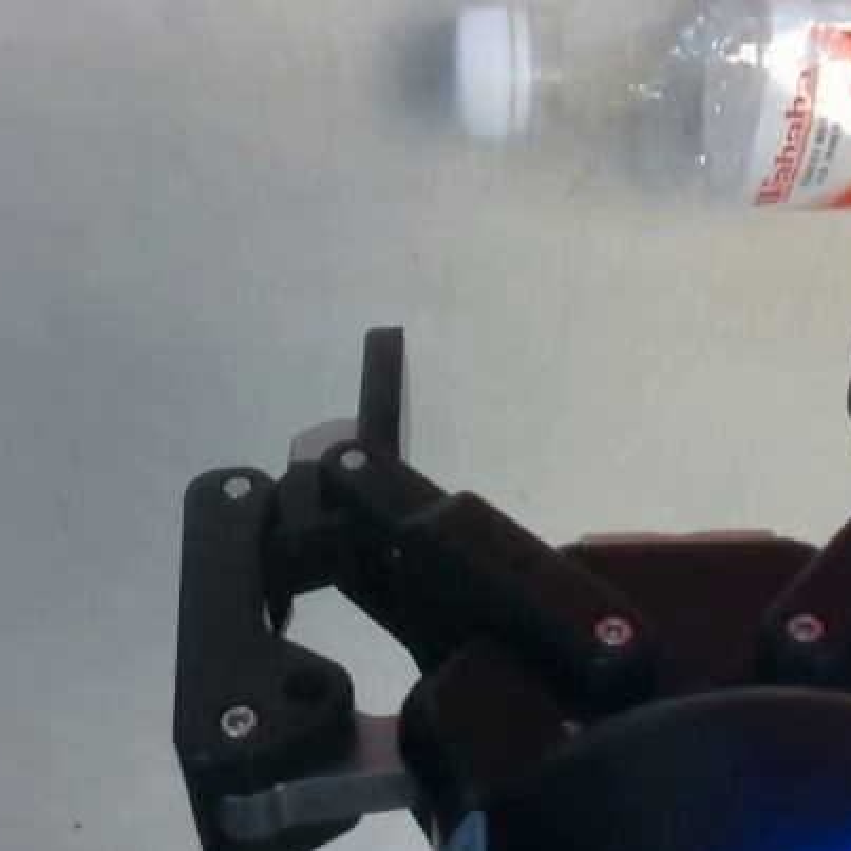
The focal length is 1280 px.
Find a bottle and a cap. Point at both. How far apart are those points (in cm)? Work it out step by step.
Bottle: pixel (757, 104), depth ≈ 31.4 cm
Cap: pixel (495, 58), depth ≈ 32.2 cm
Offset in the image plane ≈ 6.5 cm
Depth offset = 32.2 - 31.4 = 0.8 cm
Distance = √(offset in the image plane² + depth offset²) = √(6.5² + 0.8²) = 6.5 cm
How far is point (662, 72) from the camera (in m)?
0.317
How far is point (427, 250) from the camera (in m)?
0.405
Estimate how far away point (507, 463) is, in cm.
46.7
